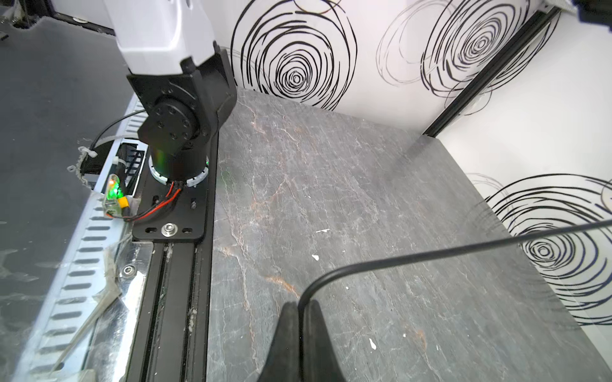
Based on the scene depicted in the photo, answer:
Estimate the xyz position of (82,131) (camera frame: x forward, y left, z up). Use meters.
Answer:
(0.277, 0.281, 0.071)

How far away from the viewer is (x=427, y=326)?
0.996 feet

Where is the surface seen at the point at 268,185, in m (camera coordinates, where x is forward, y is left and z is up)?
(0.342, 0.048, 0.006)

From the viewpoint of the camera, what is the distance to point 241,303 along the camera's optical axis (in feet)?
0.770

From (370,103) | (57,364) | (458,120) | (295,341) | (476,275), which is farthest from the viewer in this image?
(458,120)

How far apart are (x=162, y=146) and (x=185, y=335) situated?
17.3 centimetres

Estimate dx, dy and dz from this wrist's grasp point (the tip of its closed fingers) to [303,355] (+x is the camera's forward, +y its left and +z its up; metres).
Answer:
(-0.026, -0.003, 0.000)

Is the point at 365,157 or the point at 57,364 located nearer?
the point at 57,364

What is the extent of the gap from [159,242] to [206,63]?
0.594 feet

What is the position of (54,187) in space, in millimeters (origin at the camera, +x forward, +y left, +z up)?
(229, 262, 2)

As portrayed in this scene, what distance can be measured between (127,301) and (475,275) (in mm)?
534

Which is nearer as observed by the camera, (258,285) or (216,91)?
(216,91)

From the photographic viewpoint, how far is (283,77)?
1.783ft

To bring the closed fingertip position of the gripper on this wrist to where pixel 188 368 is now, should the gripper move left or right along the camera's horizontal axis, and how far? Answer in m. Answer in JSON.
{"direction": "left", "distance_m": 0.098}

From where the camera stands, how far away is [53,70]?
0.313 meters

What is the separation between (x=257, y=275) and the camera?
25.7 cm

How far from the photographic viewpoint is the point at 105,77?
0.341 m

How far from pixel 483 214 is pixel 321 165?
18.08 inches

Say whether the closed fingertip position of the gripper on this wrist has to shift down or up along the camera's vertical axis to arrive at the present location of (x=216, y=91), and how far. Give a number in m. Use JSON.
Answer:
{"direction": "up", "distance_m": 0.138}

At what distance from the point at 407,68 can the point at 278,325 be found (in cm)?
69.6

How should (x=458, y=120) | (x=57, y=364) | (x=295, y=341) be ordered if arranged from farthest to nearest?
(x=458, y=120) > (x=57, y=364) > (x=295, y=341)

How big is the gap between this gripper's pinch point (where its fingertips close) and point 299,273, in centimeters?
19.1

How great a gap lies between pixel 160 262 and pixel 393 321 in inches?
11.73

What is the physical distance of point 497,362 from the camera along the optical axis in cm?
31.2

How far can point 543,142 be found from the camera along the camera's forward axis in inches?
21.33

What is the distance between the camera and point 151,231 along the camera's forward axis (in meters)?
0.239

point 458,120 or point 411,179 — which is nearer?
point 411,179
